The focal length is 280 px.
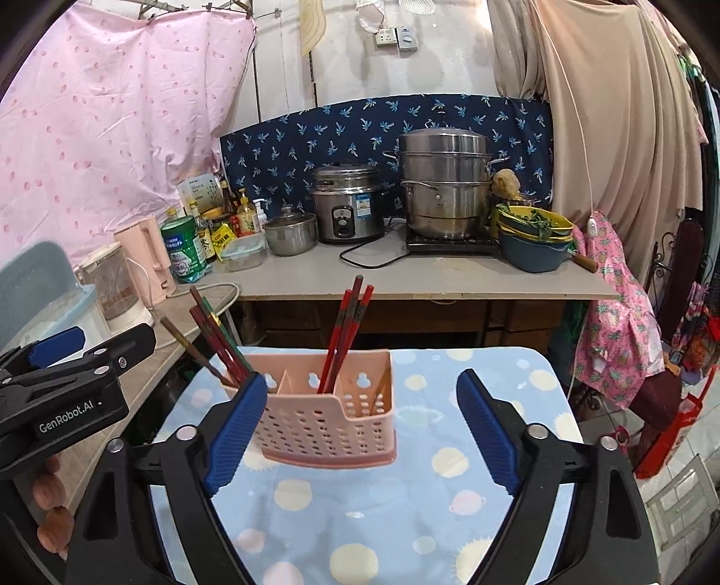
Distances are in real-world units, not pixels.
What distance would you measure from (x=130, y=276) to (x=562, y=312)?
1.252m

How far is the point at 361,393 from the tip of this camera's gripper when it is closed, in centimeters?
21.7

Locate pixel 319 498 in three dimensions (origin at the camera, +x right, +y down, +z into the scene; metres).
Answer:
(-0.052, 0.242, 0.280)

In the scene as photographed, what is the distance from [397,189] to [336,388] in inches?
38.24

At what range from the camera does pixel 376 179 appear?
889 mm

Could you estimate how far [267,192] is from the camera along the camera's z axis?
1.188 metres

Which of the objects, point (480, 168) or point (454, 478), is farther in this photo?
point (480, 168)

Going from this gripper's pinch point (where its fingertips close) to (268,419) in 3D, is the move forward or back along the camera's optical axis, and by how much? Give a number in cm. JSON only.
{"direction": "forward", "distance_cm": 15.2}

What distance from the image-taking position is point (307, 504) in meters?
0.272

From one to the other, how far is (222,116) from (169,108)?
0.995 ft

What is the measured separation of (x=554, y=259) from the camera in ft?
2.082

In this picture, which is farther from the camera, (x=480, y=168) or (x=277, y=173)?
(x=277, y=173)

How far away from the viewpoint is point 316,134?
0.992 m

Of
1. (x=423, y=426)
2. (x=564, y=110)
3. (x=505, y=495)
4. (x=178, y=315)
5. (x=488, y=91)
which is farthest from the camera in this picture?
(x=488, y=91)

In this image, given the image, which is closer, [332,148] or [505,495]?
[505,495]

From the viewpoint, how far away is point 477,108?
834 millimetres

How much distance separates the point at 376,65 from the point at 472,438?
4.388ft

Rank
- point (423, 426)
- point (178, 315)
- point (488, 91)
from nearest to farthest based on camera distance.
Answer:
point (423, 426)
point (178, 315)
point (488, 91)

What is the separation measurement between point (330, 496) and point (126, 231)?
0.771 metres

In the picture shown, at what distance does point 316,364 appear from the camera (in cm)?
31.5

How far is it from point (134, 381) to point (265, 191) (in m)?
1.050

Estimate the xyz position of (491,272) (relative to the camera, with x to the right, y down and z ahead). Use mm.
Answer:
(350, -82, 696)

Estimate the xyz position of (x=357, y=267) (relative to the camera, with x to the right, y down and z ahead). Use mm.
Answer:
(-14, -99, 781)

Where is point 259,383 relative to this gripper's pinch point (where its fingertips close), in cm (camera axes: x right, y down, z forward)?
(-4.3, -0.3, -2.3)

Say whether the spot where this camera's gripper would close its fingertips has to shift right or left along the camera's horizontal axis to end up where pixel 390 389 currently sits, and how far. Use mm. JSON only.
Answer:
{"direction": "right", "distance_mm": 30}

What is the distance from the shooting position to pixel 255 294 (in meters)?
0.697

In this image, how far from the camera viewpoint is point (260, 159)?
1.086 meters
